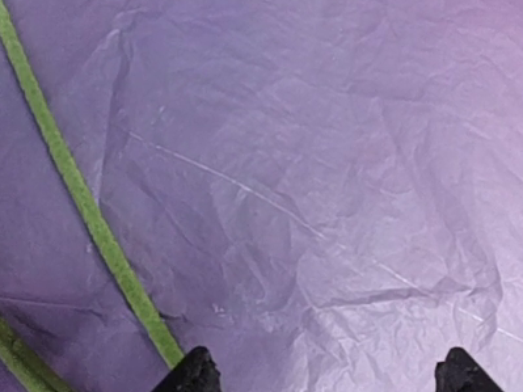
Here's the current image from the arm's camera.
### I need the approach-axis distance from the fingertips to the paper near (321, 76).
About 12.3cm along the axis.

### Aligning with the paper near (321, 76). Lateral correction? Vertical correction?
That's 0.3cm left and 3.4cm up.

